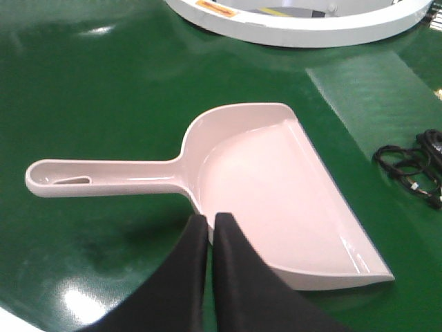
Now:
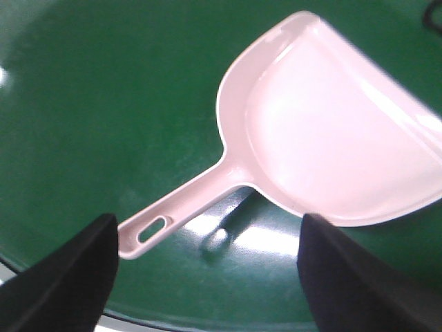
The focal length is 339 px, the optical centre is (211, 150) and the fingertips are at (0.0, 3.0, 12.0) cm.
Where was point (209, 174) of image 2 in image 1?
[152, 167]
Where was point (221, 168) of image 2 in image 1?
[164, 169]
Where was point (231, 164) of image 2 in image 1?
[176, 171]
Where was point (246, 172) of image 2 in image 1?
[186, 185]
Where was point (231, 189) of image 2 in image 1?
[166, 185]
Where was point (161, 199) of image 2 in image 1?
[99, 162]
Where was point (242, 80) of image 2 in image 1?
[218, 127]
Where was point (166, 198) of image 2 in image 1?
[104, 163]
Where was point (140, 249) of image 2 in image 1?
[48, 186]
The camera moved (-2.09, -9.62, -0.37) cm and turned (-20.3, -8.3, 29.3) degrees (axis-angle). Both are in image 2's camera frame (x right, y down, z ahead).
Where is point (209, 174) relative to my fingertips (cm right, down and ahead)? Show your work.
Match in image 1: (152, 167)
Lens distortion: small
Without the rotation = (152, 167) rotated by (20.3, 8.3, -29.3) degrees = (184, 65)
Disparity in y = 65 - 174 = -109 px
Pixels from centre = 65 - 150 = -85 px
Depth = (focal length × move down - pixels from centre × move ahead) / disparity = (339 × (-9.62) - (-85) × (-0.37)) / (-109) = (-3261.18 - 31.45) / (-109) = -3292.63 / (-109) = 30.2 cm
Right of the camera = (x - centre x) × depth / focal length = (209 - 211) × 30.2 / 339 = -0.2 cm
Down from the camera = (y - centre y) × depth / focal length = (174 - 150) × 30.2 / 339 = 2.1 cm
Offset = (right, down, depth) - fingertips = (-0.2, 2.1, 30.2) - (0.0, 3.0, 12.0) = (-0.2, -0.9, 18.2) cm
Would closing now pinch that exact spot? no
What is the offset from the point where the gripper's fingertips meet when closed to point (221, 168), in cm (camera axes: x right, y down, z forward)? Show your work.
Match in image 1: (164, 169)
Lens distortion: small
Without the rotation = (164, 169) rotated by (20.3, 8.3, -29.3) degrees = (196, 60)
Disparity in y = 60 - 168 = -108 px
Pixels from centre = 60 - 150 = -90 px
Depth = (focal length × move down - pixels from centre × move ahead) / disparity = (339 × (-9.62) - (-90) × (-0.37)) / (-108) = (-3261.18 - 33.3) / (-108) = -3294.48 / (-108) = 30.5 cm
Right of the camera = (x - centre x) × depth / focal length = (221 - 211) × 30.5 / 339 = 0.9 cm
Down from the camera = (y - centre y) × depth / focal length = (168 - 150) × 30.5 / 339 = 1.6 cm
Offset = (right, down, depth) - fingertips = (0.9, 1.6, 30.5) - (0.0, 3.0, 12.0) = (0.9, -1.4, 18.5) cm
Would closing now pinch that exact spot? no
